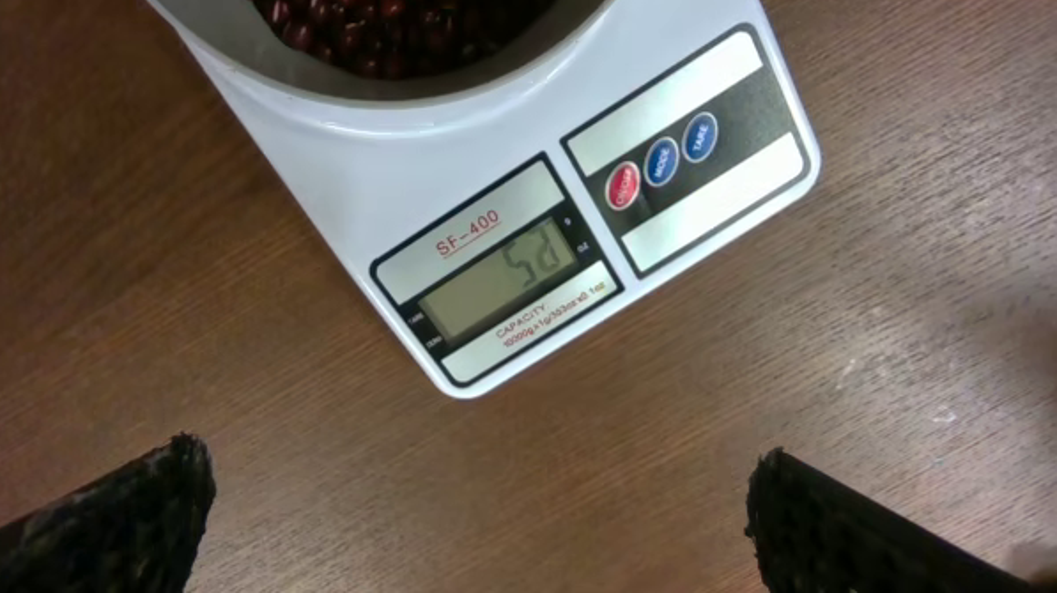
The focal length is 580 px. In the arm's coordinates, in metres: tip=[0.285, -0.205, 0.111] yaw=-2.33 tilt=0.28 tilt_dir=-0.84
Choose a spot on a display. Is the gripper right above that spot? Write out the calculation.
Display: at (519, 284)
Going straight down, the gripper lands at: (482, 322)
Offset right in the picture ≈ 0.012 m
Offset up in the picture ≈ 0.013 m
Picture right, in the arm's axes = (cos(yaw), sin(yaw)) = (cos(-2.33), sin(-2.33)) = (-0.688, -0.725)
Picture up, in the arm's axes = (-sin(yaw), cos(yaw)) = (0.725, -0.688)
Move = offset right · picture right + offset up · picture up = 0.012 · (-0.688, -0.725) + 0.013 · (0.725, -0.688) = (0.001, -0.018) m
New position = tip + move = (0.285, -0.205) + (0.001, -0.018) = (0.286, -0.223) m
Length of the move = √(0.001² + (-0.018)²) = 0.018 m
Lined up (within 0.02 m)? 0.018 < 0.02, so yes
